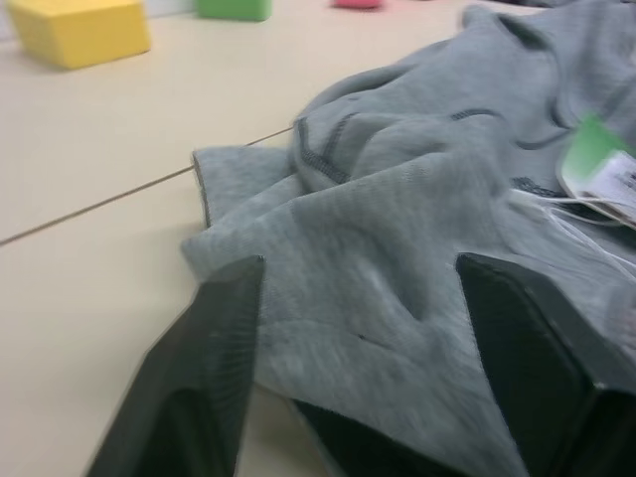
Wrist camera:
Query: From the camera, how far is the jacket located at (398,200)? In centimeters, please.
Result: Looks like 11.0 cm.
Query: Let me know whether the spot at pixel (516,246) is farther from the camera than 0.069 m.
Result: Yep
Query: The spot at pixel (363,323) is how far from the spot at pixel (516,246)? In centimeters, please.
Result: They're about 7.5 cm apart.
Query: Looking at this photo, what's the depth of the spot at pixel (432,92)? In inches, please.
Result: 7.0 in from the camera.
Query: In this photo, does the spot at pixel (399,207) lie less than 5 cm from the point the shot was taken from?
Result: Nope
